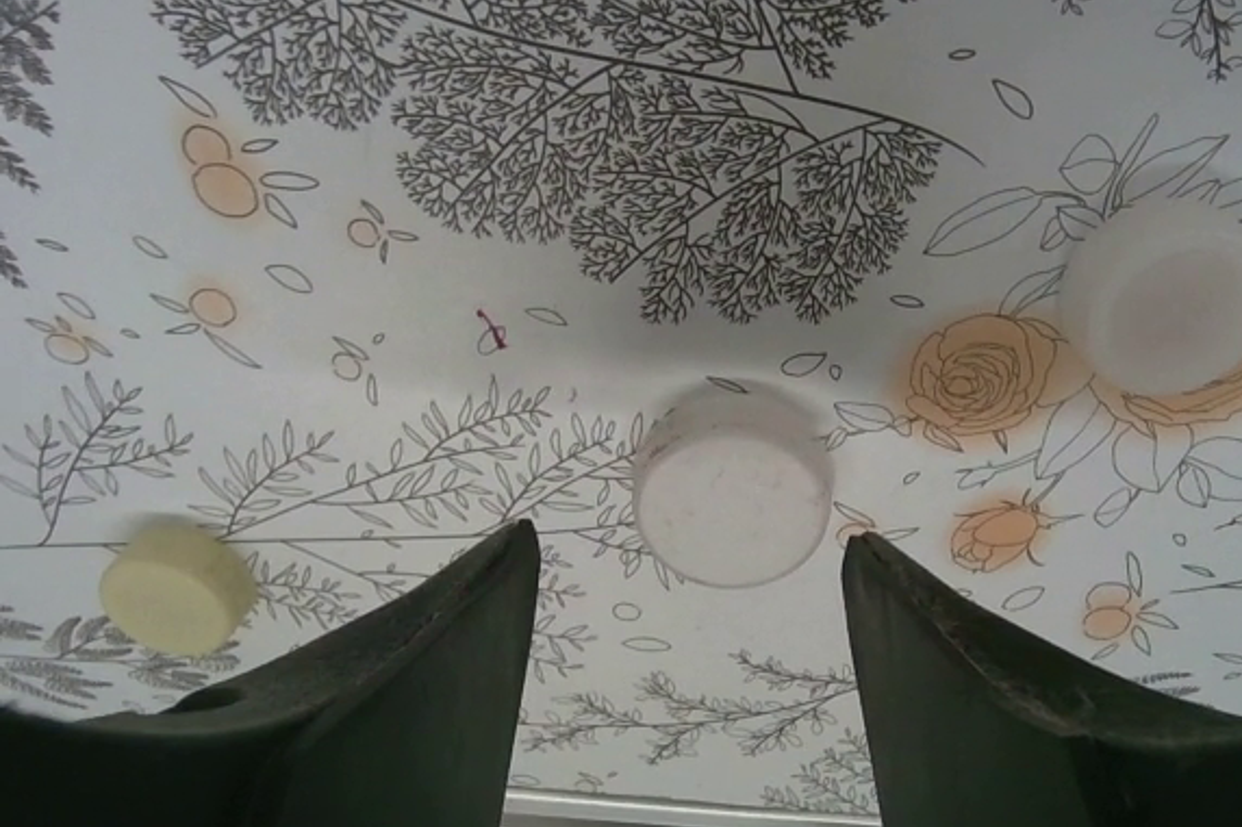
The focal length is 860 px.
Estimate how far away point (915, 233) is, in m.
0.149
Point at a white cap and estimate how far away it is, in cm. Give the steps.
Pixel: (737, 487)
Edges: (732, 383), (732, 587)
Span in pixels = 587 − 383 = 204 px
Actual span ≈ 4.2 cm
Depth = focal length × actual span / span in pixels = 860 × 4.2 / 204 = 17.7 cm
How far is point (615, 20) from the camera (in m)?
0.133
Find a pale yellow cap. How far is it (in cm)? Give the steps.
Pixel: (174, 587)
Edges: (120, 550), (236, 627)
Span in pixels = √((236 − 120)² + (627 − 550)²) = 139 px
Actual span ≈ 2.9 cm
Depth = focal length × actual span / span in pixels = 860 × 2.9 / 139 = 17.9 cm
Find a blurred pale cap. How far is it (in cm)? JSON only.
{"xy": [1173, 298], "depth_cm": 14.0}
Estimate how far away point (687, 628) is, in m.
0.201
